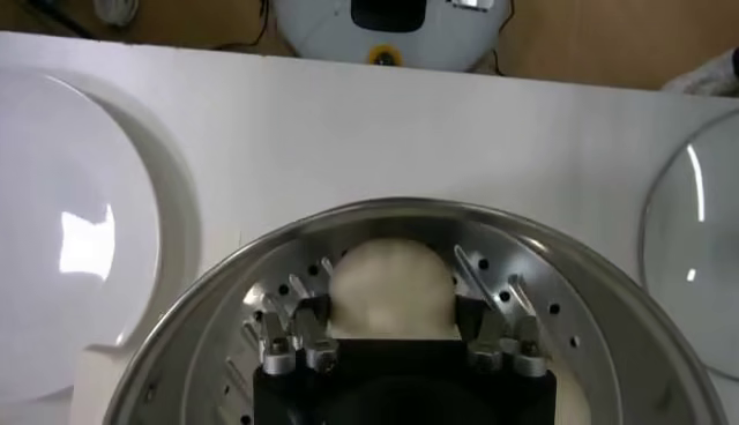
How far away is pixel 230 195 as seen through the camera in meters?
0.383

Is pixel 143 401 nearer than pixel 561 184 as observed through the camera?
Yes

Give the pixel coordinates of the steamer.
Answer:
(231, 277)

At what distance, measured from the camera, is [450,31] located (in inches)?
34.85

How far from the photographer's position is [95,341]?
1.228 ft

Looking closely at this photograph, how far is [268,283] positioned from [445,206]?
12.9 cm

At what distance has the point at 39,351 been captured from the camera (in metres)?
0.380

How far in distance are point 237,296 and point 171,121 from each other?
0.785ft

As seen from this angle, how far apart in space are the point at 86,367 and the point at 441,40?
900 millimetres

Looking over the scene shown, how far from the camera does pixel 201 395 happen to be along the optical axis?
0.772 feet

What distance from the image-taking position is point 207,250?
1.264ft

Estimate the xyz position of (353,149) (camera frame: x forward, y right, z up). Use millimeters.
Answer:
(383, -20, 65)

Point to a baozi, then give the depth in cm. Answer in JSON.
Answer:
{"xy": [388, 283], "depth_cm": 21.7}

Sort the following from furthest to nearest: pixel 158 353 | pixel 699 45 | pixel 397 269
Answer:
pixel 699 45 > pixel 397 269 > pixel 158 353

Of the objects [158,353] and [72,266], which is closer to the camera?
[158,353]

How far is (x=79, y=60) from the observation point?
0.378 m

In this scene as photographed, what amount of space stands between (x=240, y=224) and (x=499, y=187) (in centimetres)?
26.6

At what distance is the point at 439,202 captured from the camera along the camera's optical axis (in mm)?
168

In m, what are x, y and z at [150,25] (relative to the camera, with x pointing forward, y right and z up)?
(1.137, -0.677, 0.571)
